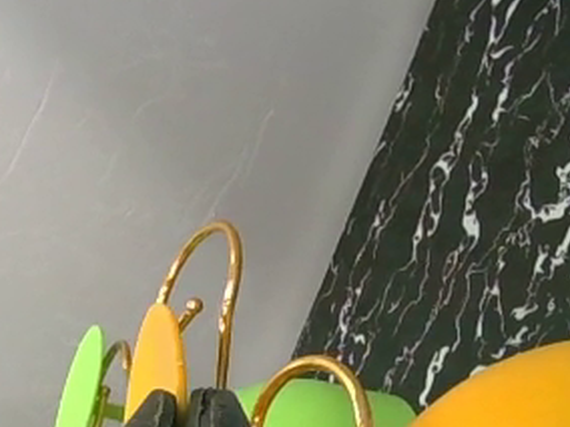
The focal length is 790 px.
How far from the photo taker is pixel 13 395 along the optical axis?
0.727 metres

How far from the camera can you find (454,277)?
25.99 inches

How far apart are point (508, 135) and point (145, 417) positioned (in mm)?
595

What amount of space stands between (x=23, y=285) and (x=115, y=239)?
0.316 feet

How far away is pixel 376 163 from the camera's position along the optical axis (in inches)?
32.12

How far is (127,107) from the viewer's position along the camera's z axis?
2.399 feet

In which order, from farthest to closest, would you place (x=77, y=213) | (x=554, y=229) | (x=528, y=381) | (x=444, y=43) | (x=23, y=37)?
(x=444, y=43), (x=77, y=213), (x=23, y=37), (x=554, y=229), (x=528, y=381)

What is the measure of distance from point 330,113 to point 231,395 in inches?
27.95

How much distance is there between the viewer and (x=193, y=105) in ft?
2.493

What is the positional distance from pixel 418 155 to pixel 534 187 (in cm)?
15.7

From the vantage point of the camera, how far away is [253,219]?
80.8 centimetres

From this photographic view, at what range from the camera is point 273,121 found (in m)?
0.800

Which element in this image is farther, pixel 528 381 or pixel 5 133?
pixel 5 133

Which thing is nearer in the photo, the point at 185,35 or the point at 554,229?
the point at 554,229

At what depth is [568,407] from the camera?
175mm

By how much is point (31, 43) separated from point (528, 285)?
0.454 metres

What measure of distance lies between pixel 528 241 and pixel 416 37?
30.6 cm

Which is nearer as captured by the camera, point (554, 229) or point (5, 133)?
point (554, 229)

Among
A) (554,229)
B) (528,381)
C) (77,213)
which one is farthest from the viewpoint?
(77,213)

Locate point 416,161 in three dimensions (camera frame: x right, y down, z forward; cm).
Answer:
(12.1, -4.7, 75.9)

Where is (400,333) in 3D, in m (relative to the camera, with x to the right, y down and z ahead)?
(0.100, 0.106, 0.691)

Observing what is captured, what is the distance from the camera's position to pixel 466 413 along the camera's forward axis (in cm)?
18.5

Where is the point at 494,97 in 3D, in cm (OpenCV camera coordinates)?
(17.7, -9.6, 70.1)
